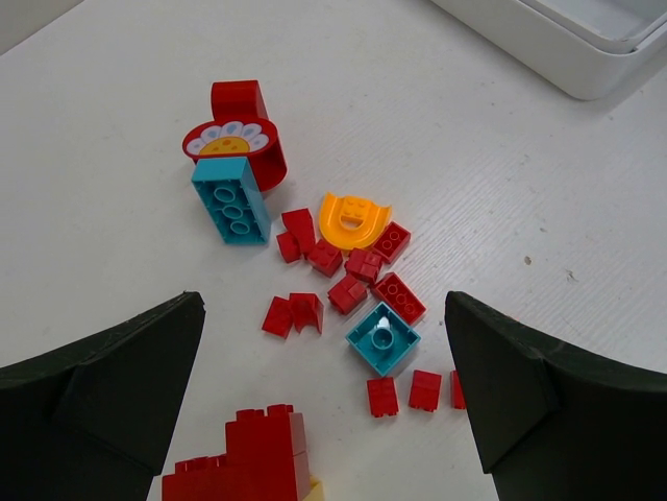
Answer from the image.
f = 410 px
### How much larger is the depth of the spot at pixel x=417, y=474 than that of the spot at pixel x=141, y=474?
The additional distance from the camera to the spot at pixel x=417, y=474, beyond the spot at pixel x=141, y=474, is 12.3 cm.

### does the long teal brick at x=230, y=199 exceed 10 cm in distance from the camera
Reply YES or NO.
YES

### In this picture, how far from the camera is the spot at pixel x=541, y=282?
The camera is separated from the spot at pixel x=541, y=282 by 25.7 cm.

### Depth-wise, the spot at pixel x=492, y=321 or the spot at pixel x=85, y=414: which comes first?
Depth-wise, of the spot at pixel x=492, y=321 and the spot at pixel x=85, y=414, the nearer is the spot at pixel x=85, y=414.

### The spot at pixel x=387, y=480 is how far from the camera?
Looking through the camera, the spot at pixel x=387, y=480 is about 23.0 cm away.

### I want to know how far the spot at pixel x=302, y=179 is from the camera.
The spot at pixel x=302, y=179 has a depth from the camera of 30.7 cm.

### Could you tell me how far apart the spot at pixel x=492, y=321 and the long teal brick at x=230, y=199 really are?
The Euclidean distance from the spot at pixel x=492, y=321 to the long teal brick at x=230, y=199 measures 19.0 cm.

